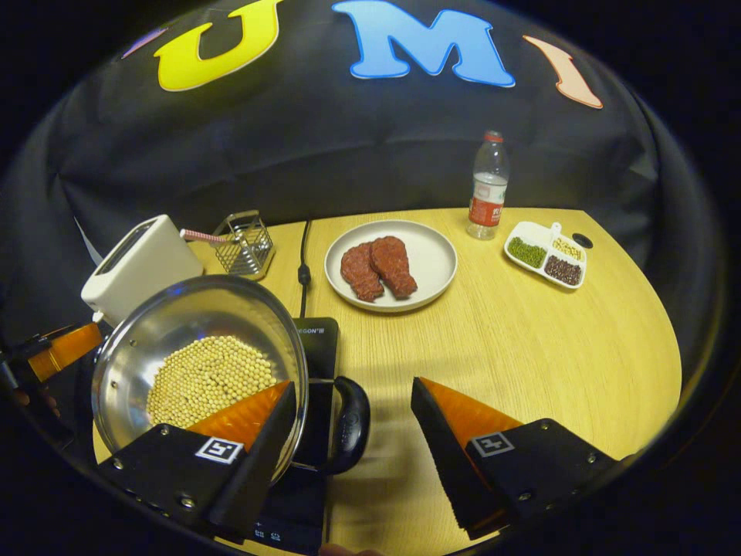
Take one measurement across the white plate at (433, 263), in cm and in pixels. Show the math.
Real size ≈ 20.6 cm
Edge pixels: (324, 266), (456, 266)
Apparent size = 456 - 324 = 132 px
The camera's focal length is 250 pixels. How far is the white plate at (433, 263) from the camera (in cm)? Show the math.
Distance from the camera = focal length * real size / apparent size = 250 * 20.6 / 132 = 39.0 cm
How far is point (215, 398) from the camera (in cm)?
18.7
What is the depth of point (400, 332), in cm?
30.9
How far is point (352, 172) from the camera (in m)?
0.459
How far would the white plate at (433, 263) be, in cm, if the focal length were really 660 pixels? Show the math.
Distance from the camera = focal length * real size / apparent size = 660 * 20.6 / 132 = 103.0 cm
